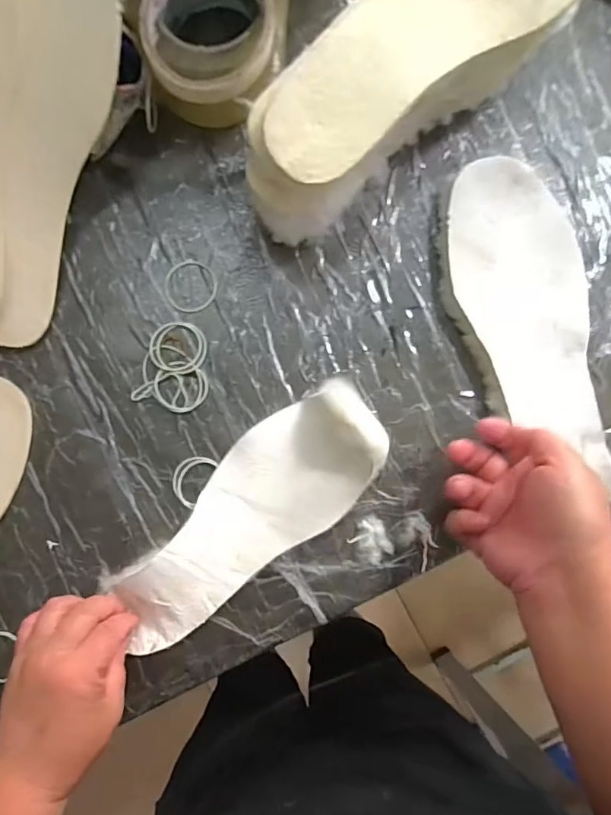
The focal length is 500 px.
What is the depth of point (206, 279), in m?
0.402
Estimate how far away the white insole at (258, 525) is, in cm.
38.0
